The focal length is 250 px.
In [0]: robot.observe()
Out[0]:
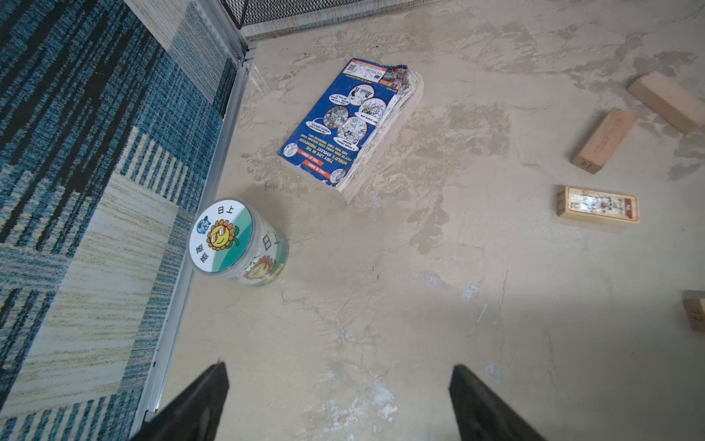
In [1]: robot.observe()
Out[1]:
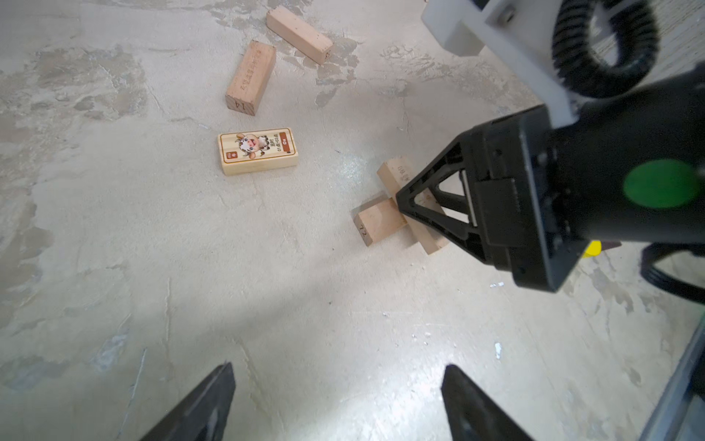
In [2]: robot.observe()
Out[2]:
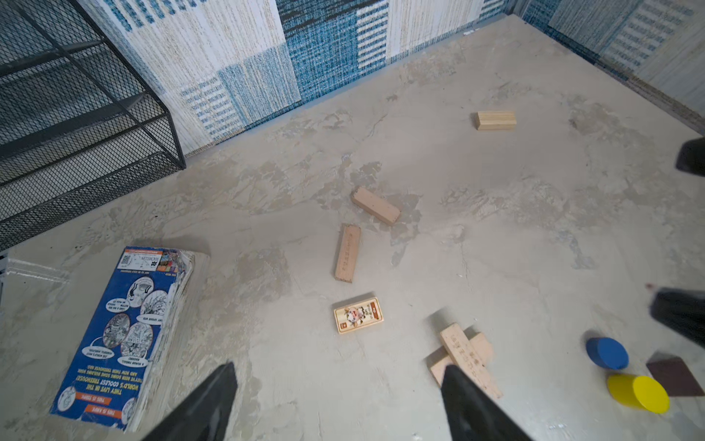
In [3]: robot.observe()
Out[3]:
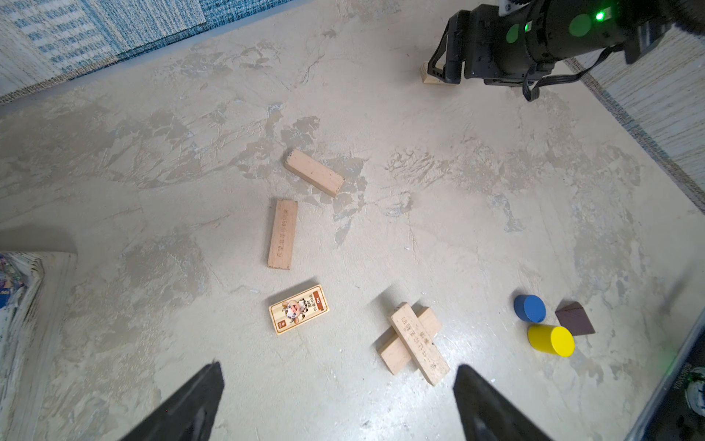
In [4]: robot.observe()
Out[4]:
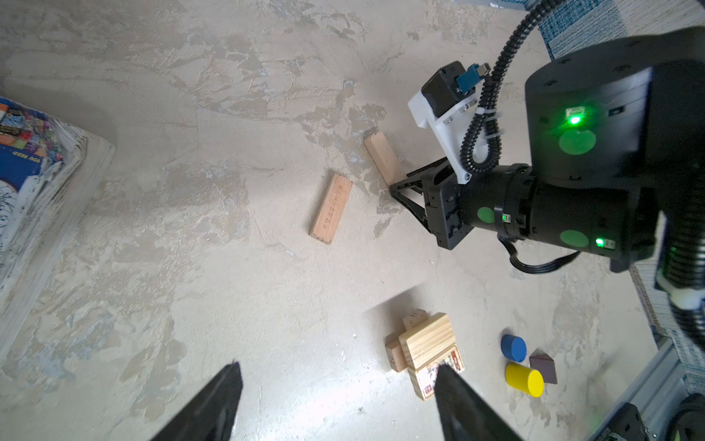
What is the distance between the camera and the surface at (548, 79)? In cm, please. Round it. 15 centimetres from the camera.
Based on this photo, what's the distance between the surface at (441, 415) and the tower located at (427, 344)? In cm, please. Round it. Looks like 19 centimetres.
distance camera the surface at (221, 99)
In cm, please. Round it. The surface at (221, 99) sits about 27 centimetres away.
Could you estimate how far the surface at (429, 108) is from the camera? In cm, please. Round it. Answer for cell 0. The depth is 36 centimetres.
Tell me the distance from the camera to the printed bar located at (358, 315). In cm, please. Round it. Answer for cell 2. The camera is 32 centimetres from the printed bar located at (358, 315).
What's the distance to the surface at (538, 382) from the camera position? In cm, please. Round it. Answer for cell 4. 32 centimetres from the camera.
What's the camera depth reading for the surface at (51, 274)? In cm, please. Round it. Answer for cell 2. The surface at (51, 274) sits about 40 centimetres away.
